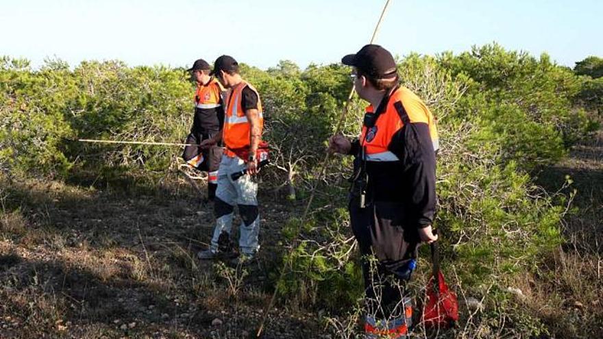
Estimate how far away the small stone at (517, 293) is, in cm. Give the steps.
Edges: (508, 287), (526, 298)
Physical span ≈ 17.0 cm
Span in pixels = √((526 − 508)² + (298 − 287)²) = 21 px
Focal length ≈ 510 px
Depth = focal length × physical span ÷ span in pixels = 510 × 17.0 ÷ 21 = 412.9 cm
